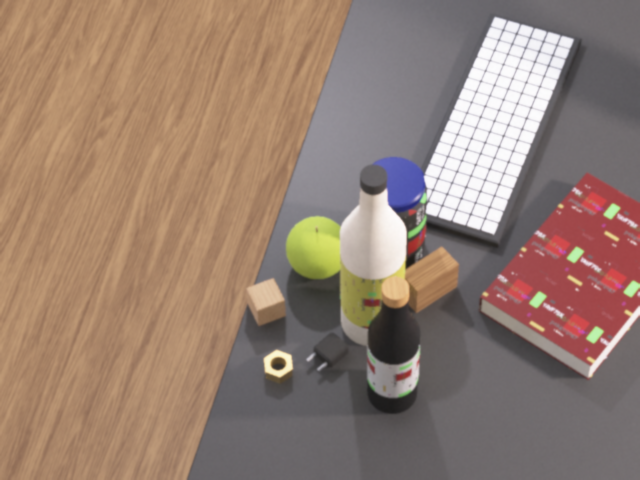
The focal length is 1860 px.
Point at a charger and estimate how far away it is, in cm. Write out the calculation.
Pixel: (329, 350)
Edge pixels: (318, 343), (335, 362)
Size in the image = sqrt((335 - 318)^2 + (362 - 343)^2) = 25 px
True size ≈ 3.1 cm
Distance = focal length * true size / size in the image = 1860 * 3.1 / 25 = 230.6 cm
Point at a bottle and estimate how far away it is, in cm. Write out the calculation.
Pixel: (369, 254)
Edge pixels: (340, 255), (404, 255)
Size in the image = 404 - 340 = 64 px
True size ≈ 7.3 cm
Distance = focal length * true size / size in the image = 1860 * 7.3 / 64 = 212.2 cm
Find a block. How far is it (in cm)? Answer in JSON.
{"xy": [431, 278], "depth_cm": 226.3}
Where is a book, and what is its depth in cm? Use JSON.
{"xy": [574, 278], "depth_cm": 227.9}
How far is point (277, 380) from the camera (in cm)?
223.7
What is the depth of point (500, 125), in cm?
243.4
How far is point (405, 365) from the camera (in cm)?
212.7
